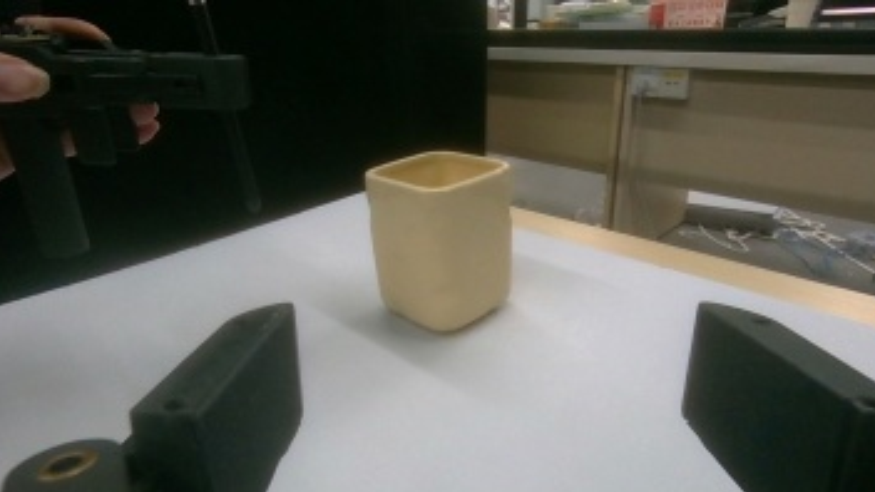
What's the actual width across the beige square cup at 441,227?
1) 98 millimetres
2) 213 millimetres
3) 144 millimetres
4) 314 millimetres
1)
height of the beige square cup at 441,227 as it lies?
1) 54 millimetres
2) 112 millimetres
2)
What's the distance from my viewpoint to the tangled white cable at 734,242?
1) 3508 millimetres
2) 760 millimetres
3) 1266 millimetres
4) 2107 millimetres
4)
